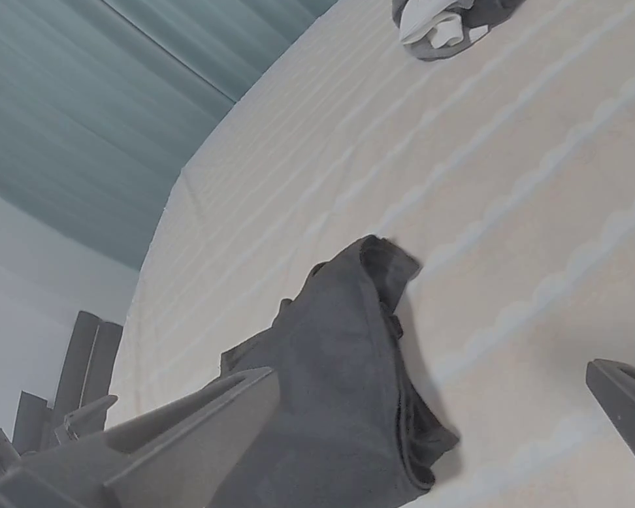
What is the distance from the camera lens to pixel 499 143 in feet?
0.801

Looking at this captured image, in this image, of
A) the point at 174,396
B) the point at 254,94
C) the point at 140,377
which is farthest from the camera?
the point at 254,94

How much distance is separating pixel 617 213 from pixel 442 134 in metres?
0.192

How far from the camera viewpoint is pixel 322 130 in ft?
1.764

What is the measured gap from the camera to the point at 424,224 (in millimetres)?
279

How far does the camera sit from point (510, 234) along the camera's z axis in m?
0.209

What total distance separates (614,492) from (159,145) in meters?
2.184

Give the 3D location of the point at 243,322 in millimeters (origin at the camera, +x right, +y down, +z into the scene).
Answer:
(-99, 90, 466)

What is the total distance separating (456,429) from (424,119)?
30.0 cm

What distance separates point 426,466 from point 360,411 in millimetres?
64

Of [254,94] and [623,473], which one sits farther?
[254,94]

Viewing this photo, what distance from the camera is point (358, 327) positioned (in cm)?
26.3

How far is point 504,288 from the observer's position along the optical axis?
200mm

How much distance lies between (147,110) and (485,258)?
1.968 metres

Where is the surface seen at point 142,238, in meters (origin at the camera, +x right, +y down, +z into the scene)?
(-1.261, -0.084, 2.428)

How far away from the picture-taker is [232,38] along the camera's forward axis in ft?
4.748

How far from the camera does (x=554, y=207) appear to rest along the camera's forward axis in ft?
0.613

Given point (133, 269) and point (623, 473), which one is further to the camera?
point (133, 269)

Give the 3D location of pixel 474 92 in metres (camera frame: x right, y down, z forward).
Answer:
(0.153, -0.163, 0.291)

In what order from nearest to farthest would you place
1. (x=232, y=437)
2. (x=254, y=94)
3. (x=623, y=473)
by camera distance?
(x=232, y=437) → (x=623, y=473) → (x=254, y=94)

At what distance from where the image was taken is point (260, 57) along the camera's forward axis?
1516 millimetres

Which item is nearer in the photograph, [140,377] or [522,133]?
[522,133]

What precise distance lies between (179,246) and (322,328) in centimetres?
75.2
